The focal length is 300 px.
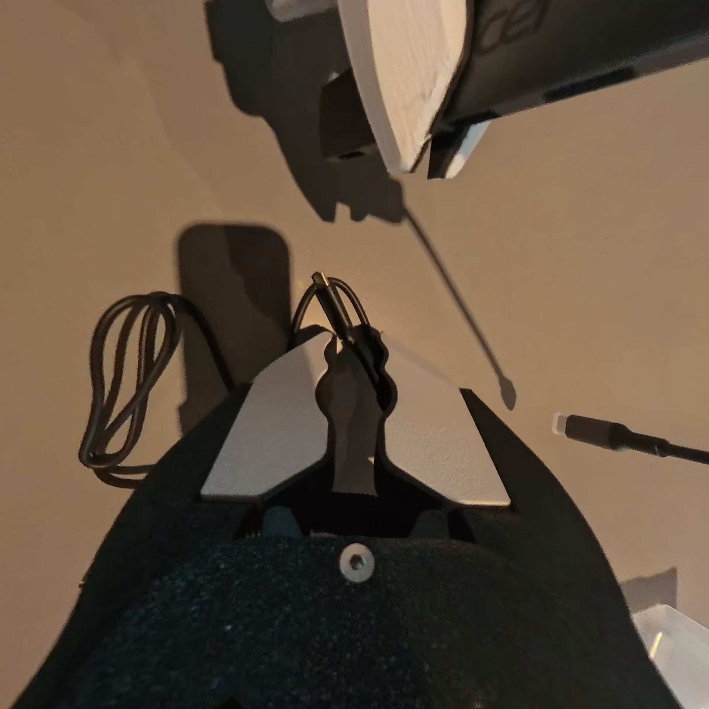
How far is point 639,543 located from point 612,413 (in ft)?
0.320

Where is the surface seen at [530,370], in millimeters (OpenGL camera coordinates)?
(104, -10, -177)

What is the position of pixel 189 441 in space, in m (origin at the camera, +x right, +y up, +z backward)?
(-0.041, -0.022, -0.075)

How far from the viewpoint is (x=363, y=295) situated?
151mm

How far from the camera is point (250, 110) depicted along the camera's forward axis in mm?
133

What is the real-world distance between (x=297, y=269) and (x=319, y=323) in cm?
2.8

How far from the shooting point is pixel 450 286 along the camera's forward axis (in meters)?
0.162

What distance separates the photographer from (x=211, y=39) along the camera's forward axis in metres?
0.128

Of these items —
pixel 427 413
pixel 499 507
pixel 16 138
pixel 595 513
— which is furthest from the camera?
pixel 595 513

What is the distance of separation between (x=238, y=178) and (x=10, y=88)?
0.085 meters

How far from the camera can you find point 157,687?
3.8cm

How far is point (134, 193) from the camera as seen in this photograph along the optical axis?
12.5cm

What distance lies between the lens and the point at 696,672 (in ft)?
0.556

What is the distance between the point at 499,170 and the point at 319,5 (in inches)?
5.17

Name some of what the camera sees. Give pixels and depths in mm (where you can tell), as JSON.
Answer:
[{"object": "cable plug", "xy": [333, 311]}, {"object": "hub", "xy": [575, 69], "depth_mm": 44}]

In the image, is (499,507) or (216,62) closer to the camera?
(499,507)

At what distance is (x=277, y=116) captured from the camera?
13.6 centimetres

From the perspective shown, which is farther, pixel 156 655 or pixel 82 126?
pixel 82 126
